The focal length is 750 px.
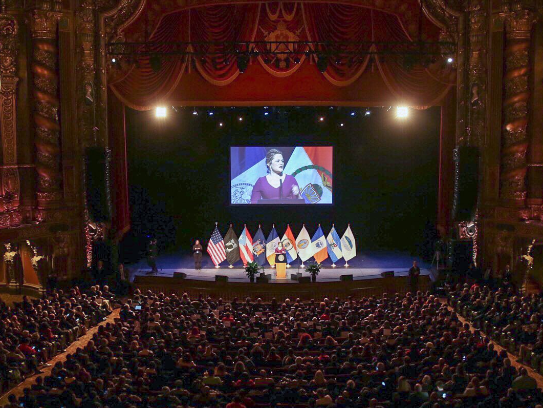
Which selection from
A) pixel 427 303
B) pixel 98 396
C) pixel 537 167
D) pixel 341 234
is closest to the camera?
pixel 98 396

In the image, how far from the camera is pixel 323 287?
80.2 ft

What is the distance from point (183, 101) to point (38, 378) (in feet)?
50.8

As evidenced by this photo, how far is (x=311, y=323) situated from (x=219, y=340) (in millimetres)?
2432

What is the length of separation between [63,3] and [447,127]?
44.4 ft

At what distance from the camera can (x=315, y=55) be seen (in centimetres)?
2614

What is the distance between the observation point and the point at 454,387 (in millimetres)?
12660

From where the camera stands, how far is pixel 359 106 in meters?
28.8

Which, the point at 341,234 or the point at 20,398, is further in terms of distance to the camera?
the point at 341,234

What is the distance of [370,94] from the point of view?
27.0 m

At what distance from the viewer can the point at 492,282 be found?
23132 millimetres

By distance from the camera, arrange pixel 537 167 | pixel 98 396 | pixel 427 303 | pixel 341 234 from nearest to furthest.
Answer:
pixel 98 396 → pixel 427 303 → pixel 537 167 → pixel 341 234

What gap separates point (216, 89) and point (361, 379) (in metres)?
16.0

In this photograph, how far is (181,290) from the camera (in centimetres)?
2488

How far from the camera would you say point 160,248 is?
30.3 meters

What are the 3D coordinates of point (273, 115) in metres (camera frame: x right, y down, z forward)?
(0.06, -3.53, 29.84)

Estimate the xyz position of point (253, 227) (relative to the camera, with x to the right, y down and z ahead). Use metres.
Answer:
(-0.74, 0.95, 30.24)

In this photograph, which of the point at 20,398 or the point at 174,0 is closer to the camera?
the point at 20,398

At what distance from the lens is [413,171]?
30.2 metres

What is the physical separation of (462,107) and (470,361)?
1312cm

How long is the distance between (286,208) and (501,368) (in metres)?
17.3

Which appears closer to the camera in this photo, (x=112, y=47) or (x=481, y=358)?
(x=481, y=358)

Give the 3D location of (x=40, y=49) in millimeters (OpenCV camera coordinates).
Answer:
(-7188, -4786, 23490)
